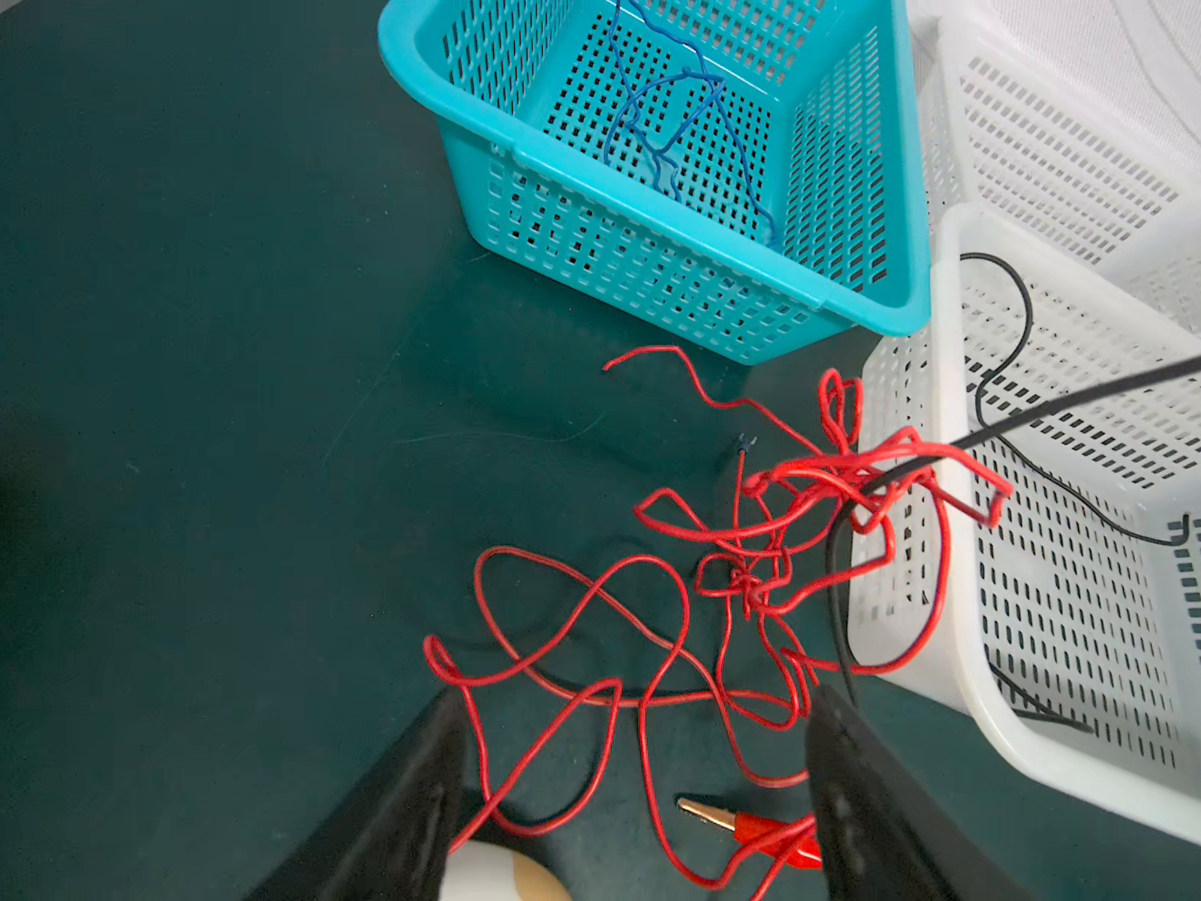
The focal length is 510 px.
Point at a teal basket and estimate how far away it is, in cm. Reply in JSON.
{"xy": [514, 70], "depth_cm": 30.8}
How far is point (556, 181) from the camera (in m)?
0.195
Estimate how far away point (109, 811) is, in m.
0.162
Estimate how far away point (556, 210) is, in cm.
23.4
